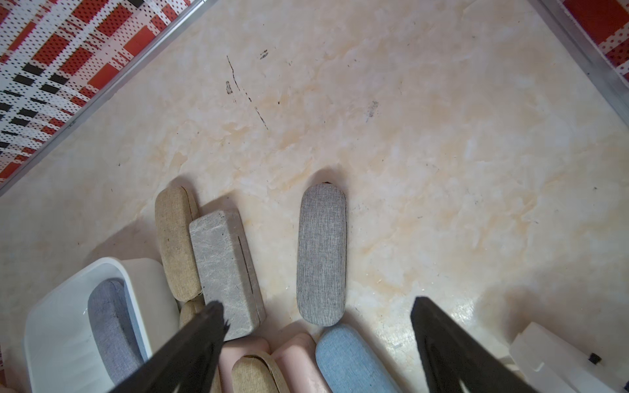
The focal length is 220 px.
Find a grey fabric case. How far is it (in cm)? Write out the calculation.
Pixel: (322, 251)
Edges: (298, 253), (346, 254)
Size in the image = sqrt((346 - 298)^2 + (254 - 253)^2) = 48 px
True size: about 6.0 cm
Distance = focal length * true size / size in the image = 220 * 6.0 / 48 = 27.5 cm
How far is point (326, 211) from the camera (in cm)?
27.2
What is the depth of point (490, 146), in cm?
25.6
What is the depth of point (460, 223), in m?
0.26
